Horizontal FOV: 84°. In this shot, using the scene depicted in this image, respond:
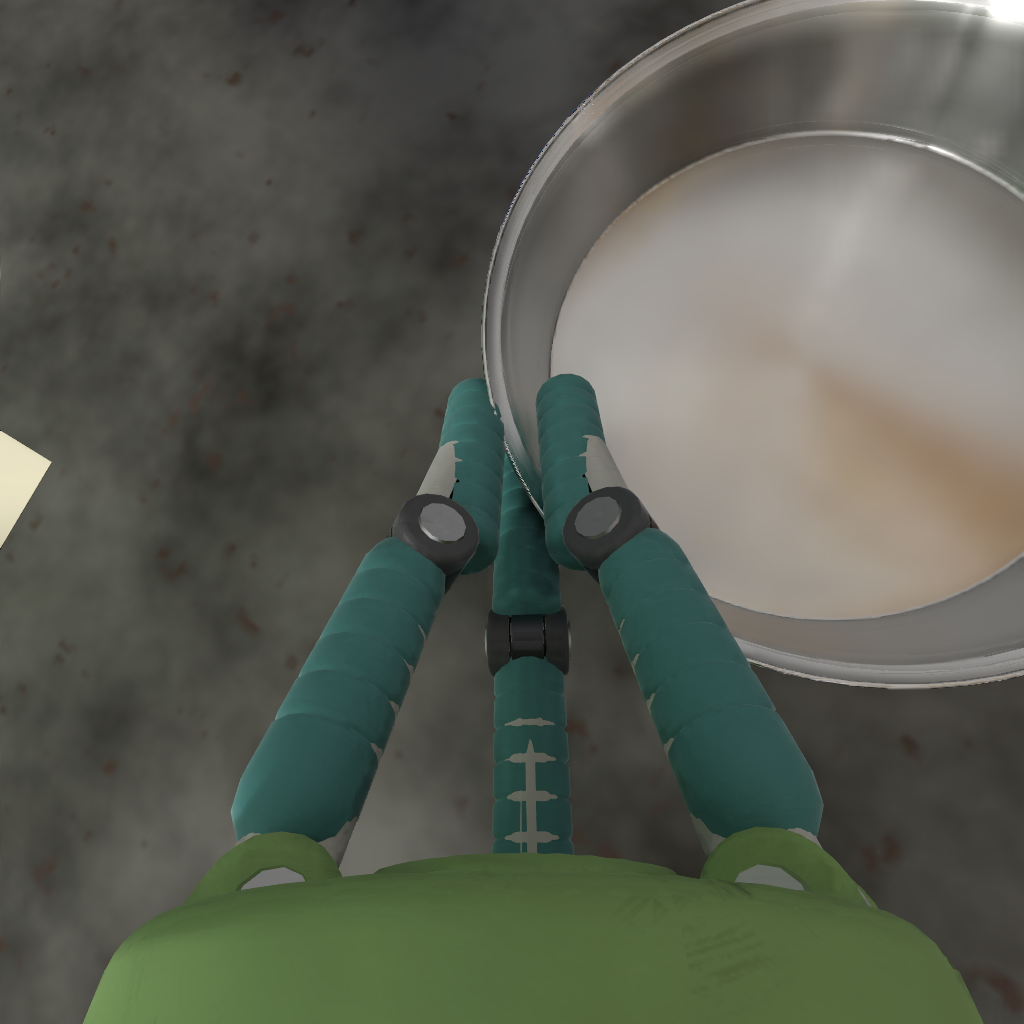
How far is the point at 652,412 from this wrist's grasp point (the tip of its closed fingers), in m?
0.039

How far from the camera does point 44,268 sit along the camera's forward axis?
0.251 metres

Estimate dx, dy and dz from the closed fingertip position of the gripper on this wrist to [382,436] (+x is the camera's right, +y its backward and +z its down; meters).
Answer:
(-0.050, -0.080, -0.013)

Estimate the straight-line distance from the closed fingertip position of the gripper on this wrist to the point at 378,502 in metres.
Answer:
0.092

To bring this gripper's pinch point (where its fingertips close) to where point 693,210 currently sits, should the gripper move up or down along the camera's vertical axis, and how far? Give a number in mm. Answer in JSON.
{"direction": "up", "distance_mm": 67}

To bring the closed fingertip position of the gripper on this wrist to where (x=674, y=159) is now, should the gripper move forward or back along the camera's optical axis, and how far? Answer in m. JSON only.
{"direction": "forward", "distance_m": 0.023}

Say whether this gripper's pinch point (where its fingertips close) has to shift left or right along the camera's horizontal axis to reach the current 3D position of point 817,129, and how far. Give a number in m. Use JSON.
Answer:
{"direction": "right", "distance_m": 0.078}

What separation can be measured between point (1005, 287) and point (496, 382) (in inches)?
4.84

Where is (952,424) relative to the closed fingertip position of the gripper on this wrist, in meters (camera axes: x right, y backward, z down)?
(0.099, -0.002, -0.006)

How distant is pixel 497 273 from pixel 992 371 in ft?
0.383

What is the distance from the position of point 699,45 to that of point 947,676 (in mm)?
143

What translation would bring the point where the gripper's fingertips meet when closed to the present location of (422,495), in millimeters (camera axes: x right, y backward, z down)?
(-17, 36, 12)

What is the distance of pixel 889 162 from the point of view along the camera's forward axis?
0.145 m

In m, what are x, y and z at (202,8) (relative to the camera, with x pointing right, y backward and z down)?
(-0.143, -0.261, -0.232)

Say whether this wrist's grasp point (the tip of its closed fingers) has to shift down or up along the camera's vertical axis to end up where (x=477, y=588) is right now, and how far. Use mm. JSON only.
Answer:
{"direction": "down", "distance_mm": 41}

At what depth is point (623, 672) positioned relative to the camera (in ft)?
0.595

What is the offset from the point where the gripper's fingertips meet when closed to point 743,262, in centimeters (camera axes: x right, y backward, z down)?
(5.8, -1.9, -5.0)

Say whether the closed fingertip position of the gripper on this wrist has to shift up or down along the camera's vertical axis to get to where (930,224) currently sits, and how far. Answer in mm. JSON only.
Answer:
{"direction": "up", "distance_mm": 56}

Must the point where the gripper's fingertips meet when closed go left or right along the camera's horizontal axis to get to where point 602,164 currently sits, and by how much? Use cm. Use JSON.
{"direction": "right", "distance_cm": 2.0}

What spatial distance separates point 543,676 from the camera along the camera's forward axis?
107mm
